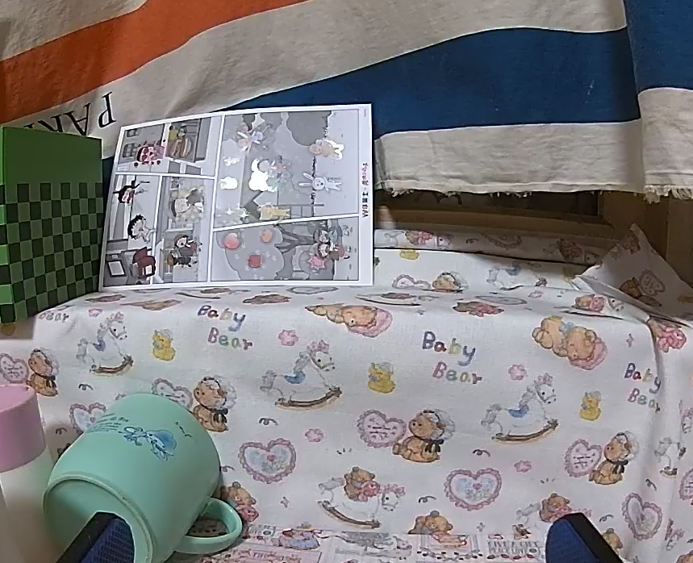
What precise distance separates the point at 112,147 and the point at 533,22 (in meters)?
0.37

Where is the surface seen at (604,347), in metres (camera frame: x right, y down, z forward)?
(0.156, 0.034, 0.269)

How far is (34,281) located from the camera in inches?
11.87

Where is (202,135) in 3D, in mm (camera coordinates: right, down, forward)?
(-124, -132, 412)

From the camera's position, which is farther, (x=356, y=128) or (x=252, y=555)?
(x=356, y=128)

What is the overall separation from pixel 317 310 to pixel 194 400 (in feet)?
0.32

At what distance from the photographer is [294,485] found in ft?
0.98

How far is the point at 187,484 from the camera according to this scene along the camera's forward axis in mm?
258

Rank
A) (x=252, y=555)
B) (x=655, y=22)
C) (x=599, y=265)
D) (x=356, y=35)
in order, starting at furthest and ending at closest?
(x=356, y=35) → (x=599, y=265) → (x=252, y=555) → (x=655, y=22)

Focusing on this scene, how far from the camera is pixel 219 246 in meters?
0.39

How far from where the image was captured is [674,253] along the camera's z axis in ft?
1.21

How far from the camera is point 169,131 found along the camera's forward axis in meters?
0.42

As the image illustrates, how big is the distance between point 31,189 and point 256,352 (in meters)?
0.20

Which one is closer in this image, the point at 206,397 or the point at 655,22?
the point at 655,22

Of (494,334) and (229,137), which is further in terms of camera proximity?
(229,137)

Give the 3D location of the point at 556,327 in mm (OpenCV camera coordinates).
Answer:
(123, 24, 273)

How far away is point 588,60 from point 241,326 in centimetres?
27.9

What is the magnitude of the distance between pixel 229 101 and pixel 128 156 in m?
0.10

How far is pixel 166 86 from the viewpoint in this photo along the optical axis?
415 millimetres

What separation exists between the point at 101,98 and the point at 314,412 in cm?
36.7

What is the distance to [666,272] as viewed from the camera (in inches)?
14.15

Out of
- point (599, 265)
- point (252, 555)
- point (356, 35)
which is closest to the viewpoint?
point (252, 555)

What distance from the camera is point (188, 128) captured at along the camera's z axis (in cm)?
41.5
